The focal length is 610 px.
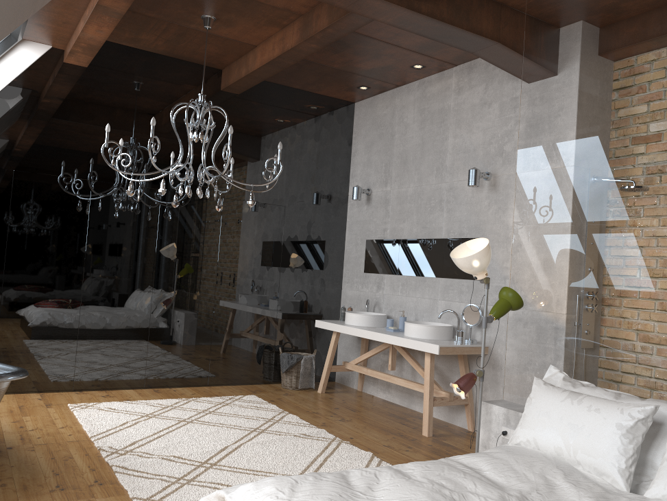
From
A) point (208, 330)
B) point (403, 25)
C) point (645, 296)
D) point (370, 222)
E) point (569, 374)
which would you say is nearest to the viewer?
point (645, 296)

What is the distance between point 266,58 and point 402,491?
13.6 ft

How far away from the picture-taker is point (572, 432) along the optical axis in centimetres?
303

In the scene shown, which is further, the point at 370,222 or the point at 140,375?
the point at 370,222

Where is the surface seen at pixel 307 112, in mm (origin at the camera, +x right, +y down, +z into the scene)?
(-301, -1599, 7029)

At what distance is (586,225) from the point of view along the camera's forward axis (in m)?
3.76

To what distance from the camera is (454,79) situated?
586 centimetres

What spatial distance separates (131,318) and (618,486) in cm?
463

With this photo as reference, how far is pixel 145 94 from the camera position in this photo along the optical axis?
19.9ft

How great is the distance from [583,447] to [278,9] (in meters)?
3.84

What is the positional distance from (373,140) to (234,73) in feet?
5.75

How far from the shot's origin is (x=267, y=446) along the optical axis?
4.38 m

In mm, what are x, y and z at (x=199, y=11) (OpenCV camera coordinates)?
(-1106, -1976, 5021)

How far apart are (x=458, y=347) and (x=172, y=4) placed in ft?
12.0

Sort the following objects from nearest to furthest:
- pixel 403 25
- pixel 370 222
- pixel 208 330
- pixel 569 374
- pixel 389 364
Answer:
pixel 569 374, pixel 403 25, pixel 389 364, pixel 208 330, pixel 370 222

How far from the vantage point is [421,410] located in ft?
19.3

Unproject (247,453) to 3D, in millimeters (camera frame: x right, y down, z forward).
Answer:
(-594, 1393, 4196)

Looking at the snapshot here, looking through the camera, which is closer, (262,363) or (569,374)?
(569,374)

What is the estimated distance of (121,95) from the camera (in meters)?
5.95

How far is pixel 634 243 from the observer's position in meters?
3.49

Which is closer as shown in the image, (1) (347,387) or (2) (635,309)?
(2) (635,309)

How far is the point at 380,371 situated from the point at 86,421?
2.75m

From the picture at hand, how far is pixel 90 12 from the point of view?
451 centimetres
